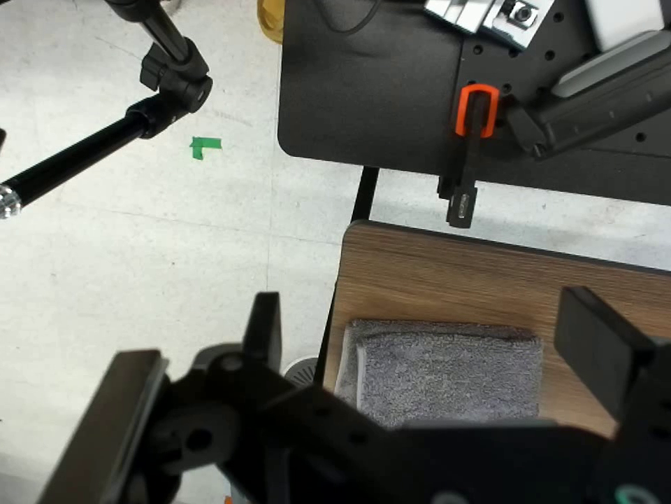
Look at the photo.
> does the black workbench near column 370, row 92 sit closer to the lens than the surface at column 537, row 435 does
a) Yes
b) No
b) No
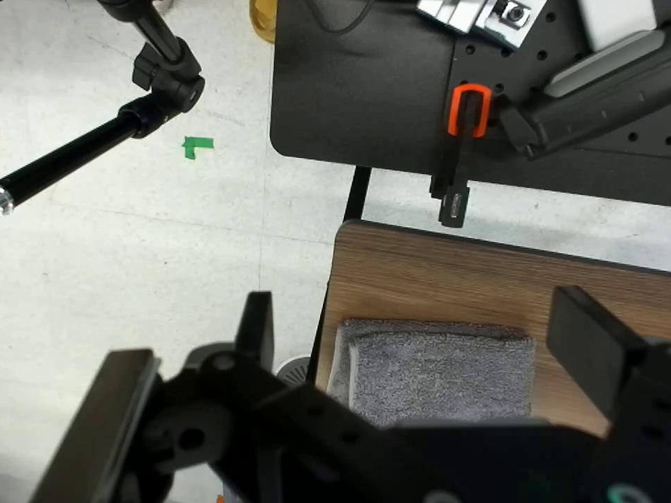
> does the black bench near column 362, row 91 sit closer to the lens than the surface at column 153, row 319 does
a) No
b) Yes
b) Yes
